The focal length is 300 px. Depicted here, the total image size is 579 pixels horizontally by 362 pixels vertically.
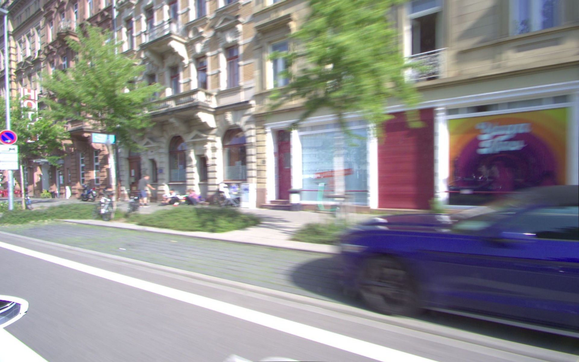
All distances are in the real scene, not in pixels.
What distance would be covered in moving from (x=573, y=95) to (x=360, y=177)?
6.50 metres

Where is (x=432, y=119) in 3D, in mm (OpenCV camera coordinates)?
(4893, -2196, 10126)

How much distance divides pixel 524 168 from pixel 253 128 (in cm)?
1044

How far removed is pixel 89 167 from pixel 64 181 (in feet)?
15.0

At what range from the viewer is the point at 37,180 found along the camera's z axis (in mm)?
28501

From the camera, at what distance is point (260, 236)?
758cm

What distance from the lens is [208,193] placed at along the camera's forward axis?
16143 millimetres

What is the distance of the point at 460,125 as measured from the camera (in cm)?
975

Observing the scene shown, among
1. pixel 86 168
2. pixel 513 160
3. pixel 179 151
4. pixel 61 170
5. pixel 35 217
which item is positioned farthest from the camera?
pixel 61 170

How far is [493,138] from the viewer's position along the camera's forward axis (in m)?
9.29

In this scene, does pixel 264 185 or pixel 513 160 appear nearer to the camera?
pixel 513 160

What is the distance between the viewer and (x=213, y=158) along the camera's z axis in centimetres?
1563

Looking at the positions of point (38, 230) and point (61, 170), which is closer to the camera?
point (38, 230)

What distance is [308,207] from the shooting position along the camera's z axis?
12.4 meters

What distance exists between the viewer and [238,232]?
26.6 feet

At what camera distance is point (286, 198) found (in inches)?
555

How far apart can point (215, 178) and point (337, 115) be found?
10170 mm

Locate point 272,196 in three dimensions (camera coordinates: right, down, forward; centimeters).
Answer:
(-83, 43, 1381)

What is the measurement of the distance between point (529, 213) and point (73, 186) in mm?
30029

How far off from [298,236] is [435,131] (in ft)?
20.7

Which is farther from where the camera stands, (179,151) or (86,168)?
(86,168)

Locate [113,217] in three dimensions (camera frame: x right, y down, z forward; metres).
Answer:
(-7.02, 1.18, 11.80)

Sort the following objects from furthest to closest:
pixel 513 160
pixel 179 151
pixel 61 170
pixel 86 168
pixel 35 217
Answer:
pixel 61 170, pixel 86 168, pixel 179 151, pixel 35 217, pixel 513 160
